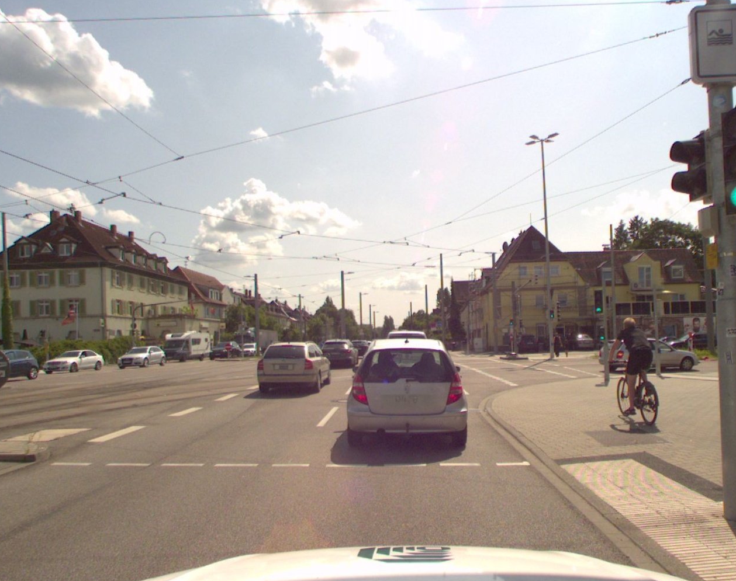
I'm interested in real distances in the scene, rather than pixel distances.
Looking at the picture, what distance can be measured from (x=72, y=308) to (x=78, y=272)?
854 centimetres

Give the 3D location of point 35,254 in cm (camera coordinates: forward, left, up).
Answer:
(6065, 3398, 346)

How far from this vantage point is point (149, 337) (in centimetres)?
6102

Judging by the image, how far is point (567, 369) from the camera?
24.8 m

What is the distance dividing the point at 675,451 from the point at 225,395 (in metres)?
11.9

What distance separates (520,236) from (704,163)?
59.8 metres

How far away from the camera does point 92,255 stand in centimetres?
5992

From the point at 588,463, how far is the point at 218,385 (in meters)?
15.3

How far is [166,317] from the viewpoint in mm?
67997

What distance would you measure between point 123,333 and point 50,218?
15.3 meters

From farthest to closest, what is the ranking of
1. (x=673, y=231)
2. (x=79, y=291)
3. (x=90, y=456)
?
(x=673, y=231) > (x=79, y=291) > (x=90, y=456)

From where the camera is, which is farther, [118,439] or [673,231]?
[673,231]

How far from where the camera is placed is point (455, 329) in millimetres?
77287

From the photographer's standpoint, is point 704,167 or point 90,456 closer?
point 704,167

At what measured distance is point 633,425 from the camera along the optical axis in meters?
8.83

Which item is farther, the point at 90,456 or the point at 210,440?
the point at 210,440

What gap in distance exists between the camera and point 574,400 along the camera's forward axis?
12862 millimetres

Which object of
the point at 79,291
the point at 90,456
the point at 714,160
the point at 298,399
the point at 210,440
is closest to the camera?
the point at 714,160

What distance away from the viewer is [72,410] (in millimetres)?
13209

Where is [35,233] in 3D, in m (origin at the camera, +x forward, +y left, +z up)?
(62.98, 35.22, 5.75)

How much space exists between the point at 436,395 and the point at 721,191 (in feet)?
14.0

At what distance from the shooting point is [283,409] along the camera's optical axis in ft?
41.4

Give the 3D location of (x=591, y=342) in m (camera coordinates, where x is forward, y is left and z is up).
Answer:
(49.45, -20.01, -4.66)
